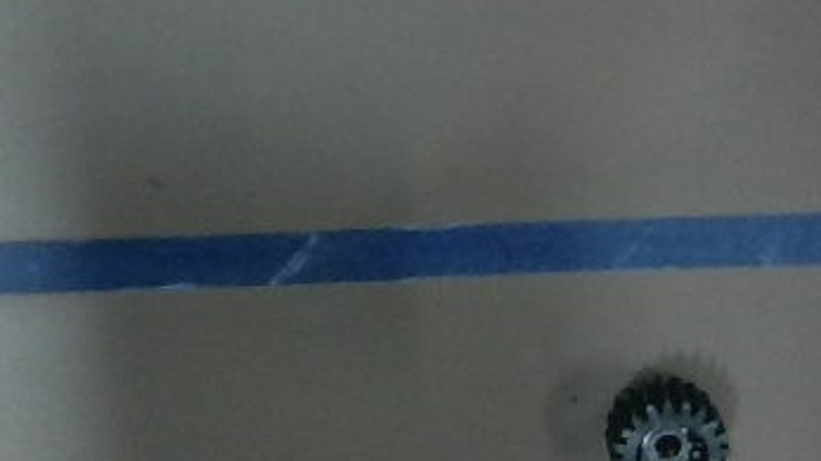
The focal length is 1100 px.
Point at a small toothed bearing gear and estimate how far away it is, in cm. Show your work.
Location: (663, 433)
Opposite edges: (606, 442), (727, 442)
Size in the image = 727 - 606 = 121 px
Actual size ≈ 2.2 cm
Depth = focal length · actual size / size in the image = 1100 · 2.2 / 121 = 20.0 cm
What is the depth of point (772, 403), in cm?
20.7
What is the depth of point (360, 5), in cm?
19.1
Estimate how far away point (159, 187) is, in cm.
19.8
